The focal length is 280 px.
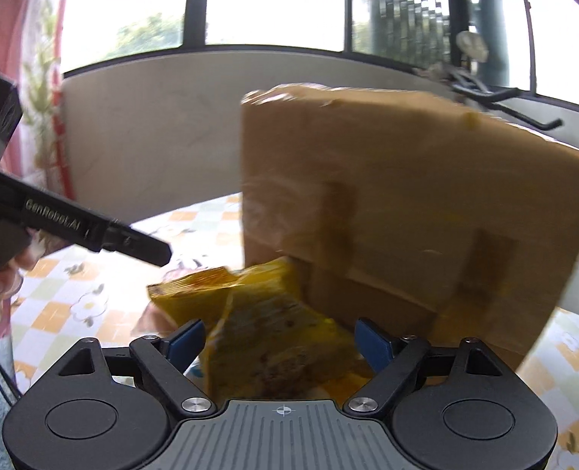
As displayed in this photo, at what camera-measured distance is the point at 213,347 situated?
0.150 meters

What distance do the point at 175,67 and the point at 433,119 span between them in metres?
1.160

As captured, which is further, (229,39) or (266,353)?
(229,39)

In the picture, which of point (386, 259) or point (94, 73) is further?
point (94, 73)

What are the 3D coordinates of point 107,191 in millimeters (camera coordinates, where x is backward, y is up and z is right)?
(-1061, 210, -803)

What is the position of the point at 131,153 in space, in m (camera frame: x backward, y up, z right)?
(-1.037, 0.358, -0.669)

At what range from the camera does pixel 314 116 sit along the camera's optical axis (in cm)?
19.1

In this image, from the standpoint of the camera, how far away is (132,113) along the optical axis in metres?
0.972

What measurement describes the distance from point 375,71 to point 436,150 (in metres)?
1.272

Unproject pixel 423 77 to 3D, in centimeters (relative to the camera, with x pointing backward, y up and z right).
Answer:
(-119.7, 83.5, 70.2)

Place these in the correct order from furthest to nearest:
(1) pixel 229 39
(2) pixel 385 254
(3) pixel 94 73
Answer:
(1) pixel 229 39 > (3) pixel 94 73 > (2) pixel 385 254

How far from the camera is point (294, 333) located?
0.168 m

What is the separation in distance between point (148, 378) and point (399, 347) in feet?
0.272

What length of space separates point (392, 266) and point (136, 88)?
120.7 cm

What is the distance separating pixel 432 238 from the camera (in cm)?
16.0

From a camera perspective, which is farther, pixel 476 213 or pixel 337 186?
pixel 337 186

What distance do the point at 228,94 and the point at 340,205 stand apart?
1.058m

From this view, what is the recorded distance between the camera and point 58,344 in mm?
210

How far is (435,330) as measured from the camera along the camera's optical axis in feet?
0.560

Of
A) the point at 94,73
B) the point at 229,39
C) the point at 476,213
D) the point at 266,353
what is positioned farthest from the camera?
the point at 229,39

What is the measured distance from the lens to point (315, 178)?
0.684 ft

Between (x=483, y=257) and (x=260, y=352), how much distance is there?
14.8cm

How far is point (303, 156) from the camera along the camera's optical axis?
8.28 inches
